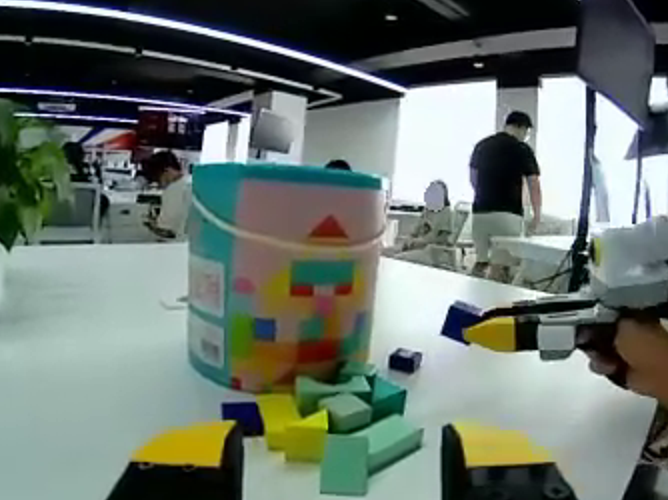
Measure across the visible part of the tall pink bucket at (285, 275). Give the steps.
True span ≈ 17.5 cm
Opposite edges: (189, 275), (377, 280)
Span in the image = √((377 − 189)² + (280 − 275)²) = 188 px
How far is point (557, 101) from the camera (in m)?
4.273
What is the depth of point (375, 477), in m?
0.254
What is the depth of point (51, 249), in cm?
89.6
